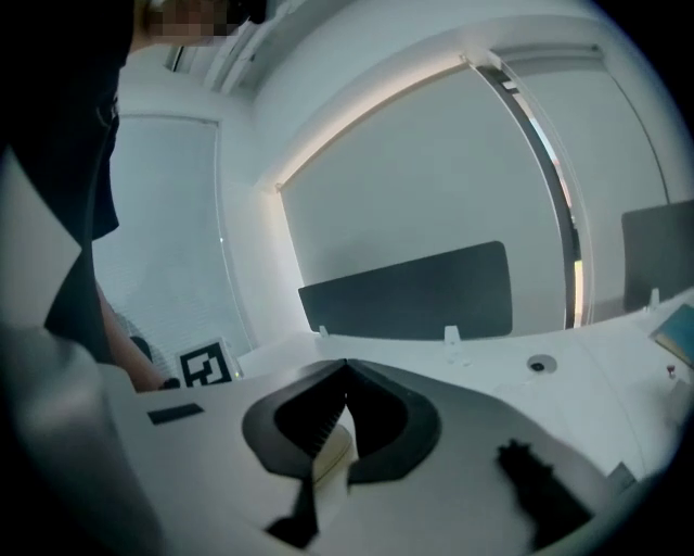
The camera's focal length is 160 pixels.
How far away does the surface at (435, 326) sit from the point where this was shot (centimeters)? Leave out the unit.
42
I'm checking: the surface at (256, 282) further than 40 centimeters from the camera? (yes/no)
Yes
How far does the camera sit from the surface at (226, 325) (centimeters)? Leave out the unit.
71
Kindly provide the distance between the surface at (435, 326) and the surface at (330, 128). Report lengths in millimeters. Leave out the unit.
988
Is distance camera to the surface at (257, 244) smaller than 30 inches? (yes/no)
No
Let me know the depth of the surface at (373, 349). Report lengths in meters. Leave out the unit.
0.52
